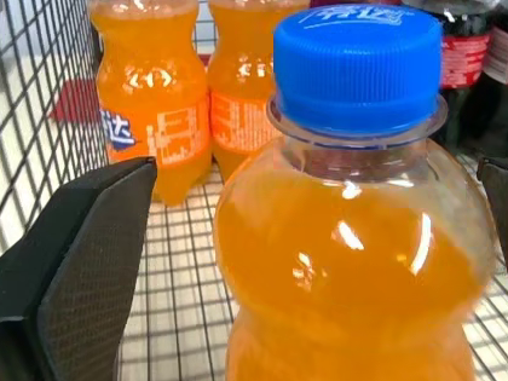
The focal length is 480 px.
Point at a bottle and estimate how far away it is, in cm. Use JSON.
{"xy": [354, 230], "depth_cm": 8.6}
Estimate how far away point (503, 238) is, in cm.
9.5
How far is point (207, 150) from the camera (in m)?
0.301
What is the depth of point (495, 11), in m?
0.309
